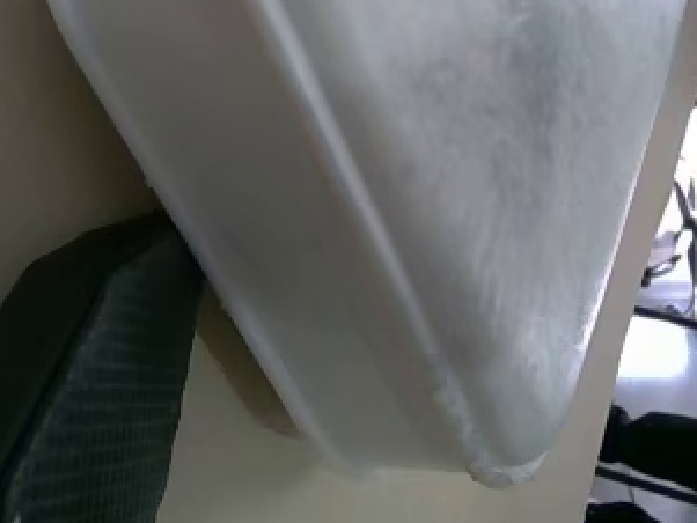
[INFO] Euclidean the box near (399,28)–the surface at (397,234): 1.8 cm
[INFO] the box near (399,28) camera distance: 7.8 cm
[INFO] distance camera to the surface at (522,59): 10.3 cm
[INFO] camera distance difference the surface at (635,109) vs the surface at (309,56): 7.7 cm
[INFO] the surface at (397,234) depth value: 8.0 cm
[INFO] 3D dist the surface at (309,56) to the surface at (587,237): 6.3 cm
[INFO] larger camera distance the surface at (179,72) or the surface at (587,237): The surface at (587,237)
